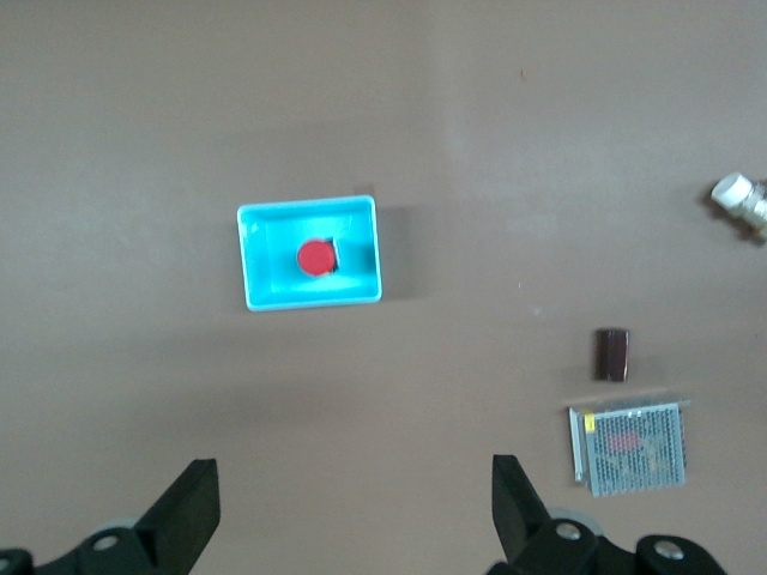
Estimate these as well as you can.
**Question:** Camera-to-red button range? Measure in cm. Leave out the unit.
**Answer:** 48.2

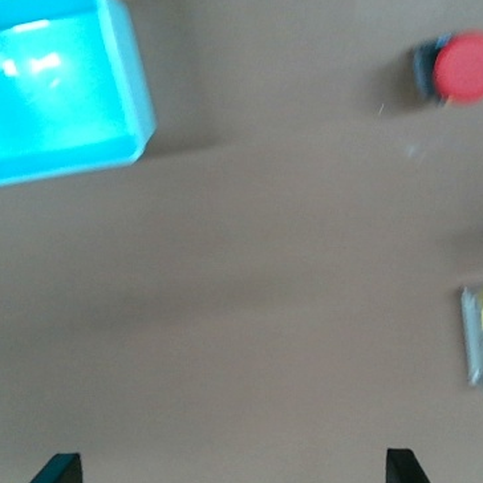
**Question:** Camera-to-red button range? Measure in cm. Leave out the unit.
**Answer:** 30.1

